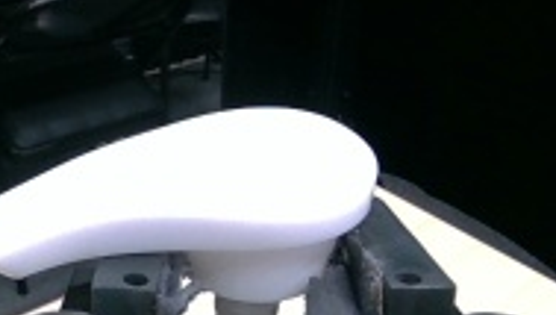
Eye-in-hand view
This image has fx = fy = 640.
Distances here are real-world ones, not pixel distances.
Q: Distance of the spot at pixel x=110, y=95 relative to the spot at pixel x=492, y=198?
A: about 2.9 feet
Q: Pick the farther one: the spot at pixel x=60, y=39 or the spot at pixel x=466, y=80.
A: the spot at pixel x=466, y=80
Q: Estimate how far from the lens the spot at pixel x=501, y=248 is.
A: about 4.7 feet
Q: Which is farther out, the spot at pixel x=227, y=107 or the spot at pixel x=169, y=16?
A: the spot at pixel x=227, y=107
Q: Is the spot at pixel x=110, y=95 in excess of 2.1 feet from the lens? Write 1 for yes and 0 for no.
A: 1
Q: If I'm looking through this camera, how far away is the spot at pixel x=492, y=198?
A: about 4.7 feet
Q: Please estimate how far the spot at pixel x=60, y=39 lies from the spot at pixel x=227, y=107.
A: about 1.7 feet
Q: Distance, the spot at pixel x=169, y=16 to the spot at pixel x=466, y=80?
A: about 2.1 feet
